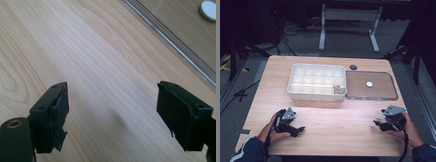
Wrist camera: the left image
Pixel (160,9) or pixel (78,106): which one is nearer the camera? pixel (78,106)
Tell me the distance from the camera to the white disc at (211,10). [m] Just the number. 0.215
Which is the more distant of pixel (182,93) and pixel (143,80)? pixel (143,80)
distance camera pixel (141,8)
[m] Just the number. 0.191
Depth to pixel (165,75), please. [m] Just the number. 0.162
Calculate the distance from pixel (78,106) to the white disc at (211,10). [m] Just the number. 0.230
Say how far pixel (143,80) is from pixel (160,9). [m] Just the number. 0.112
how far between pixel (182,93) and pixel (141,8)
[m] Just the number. 0.150
